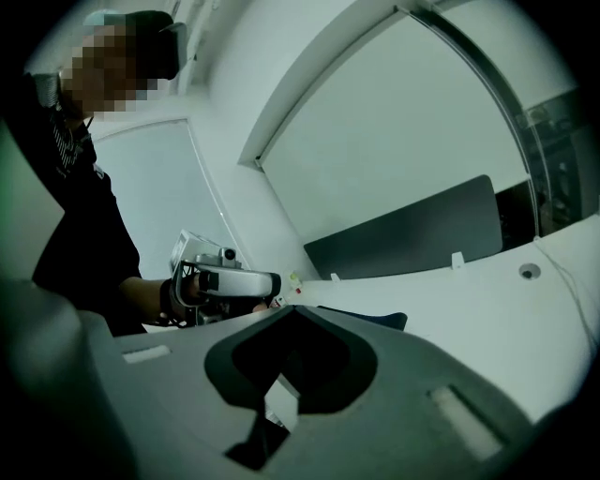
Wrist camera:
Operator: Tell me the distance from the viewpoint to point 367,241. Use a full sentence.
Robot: Point 367,241 lies at roughly 19.6 inches from the camera.
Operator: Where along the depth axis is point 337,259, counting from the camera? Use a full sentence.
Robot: The picture puts point 337,259 at a depth of 25.3 inches.
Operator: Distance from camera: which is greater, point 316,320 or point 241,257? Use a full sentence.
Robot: Looking at point 316,320 and point 241,257, the one further back is point 241,257.
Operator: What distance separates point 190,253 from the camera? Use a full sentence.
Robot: The range from the camera to point 190,253 is 6.2 inches.
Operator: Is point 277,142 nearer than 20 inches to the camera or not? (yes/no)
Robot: no
